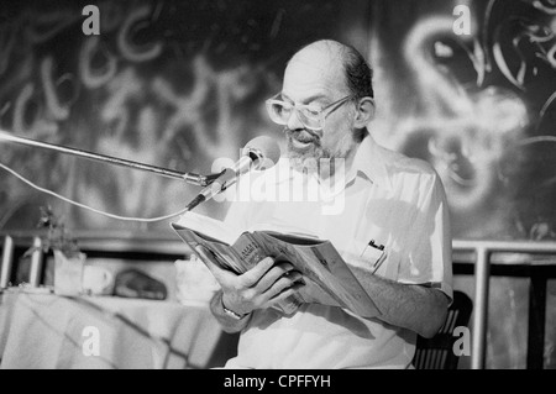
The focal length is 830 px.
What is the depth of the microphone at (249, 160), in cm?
150.6
